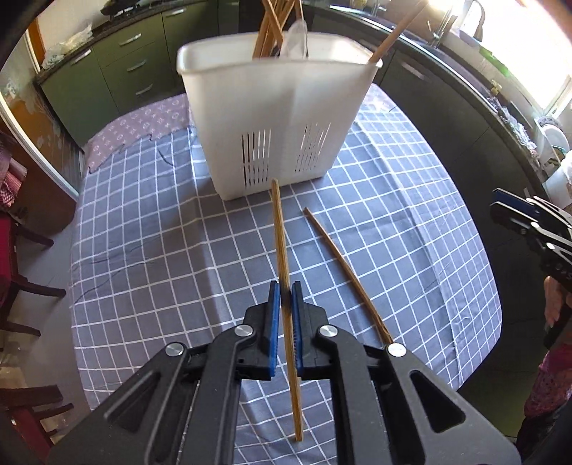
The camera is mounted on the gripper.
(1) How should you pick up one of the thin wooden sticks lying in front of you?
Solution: Grip it gently across its narrow width near the middle, so that it stays balanced and doesn't snap.
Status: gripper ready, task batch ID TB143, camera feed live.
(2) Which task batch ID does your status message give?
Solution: The task batch ID is TB143.
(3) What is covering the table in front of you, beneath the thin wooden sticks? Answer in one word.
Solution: Tablecloth
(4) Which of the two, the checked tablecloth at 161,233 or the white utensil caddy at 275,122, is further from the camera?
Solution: The checked tablecloth.
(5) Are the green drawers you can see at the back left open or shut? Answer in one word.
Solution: Shut
